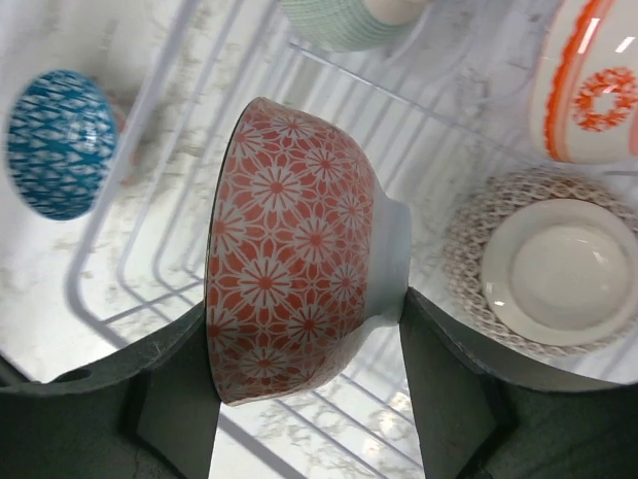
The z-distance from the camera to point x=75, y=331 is 398 millimeters.
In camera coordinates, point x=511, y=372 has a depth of 74 millimeters.
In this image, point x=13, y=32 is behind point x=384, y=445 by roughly 94 millimeters.
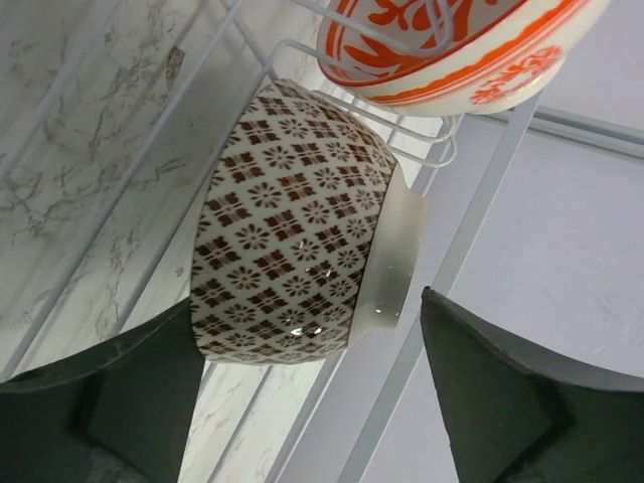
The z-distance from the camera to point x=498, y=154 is 215 millimeters.
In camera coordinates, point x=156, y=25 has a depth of 134 millimeters.
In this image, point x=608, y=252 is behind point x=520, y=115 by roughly 280 millimeters.
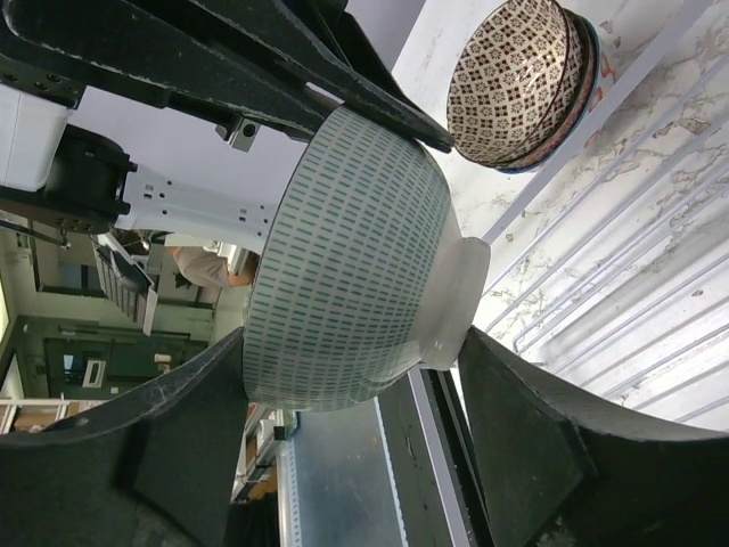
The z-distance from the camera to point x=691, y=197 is 276 millimeters.
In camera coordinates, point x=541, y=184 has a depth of 241 millimeters.
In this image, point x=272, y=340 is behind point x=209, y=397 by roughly 30 millimeters.
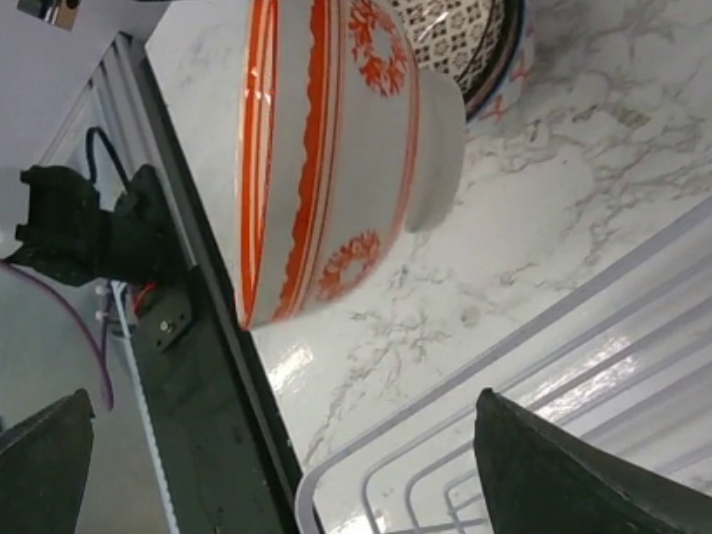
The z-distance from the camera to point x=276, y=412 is 507 millimeters.
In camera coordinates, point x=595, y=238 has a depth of 371 millimeters.
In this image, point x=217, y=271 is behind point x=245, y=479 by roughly 77 millimeters.
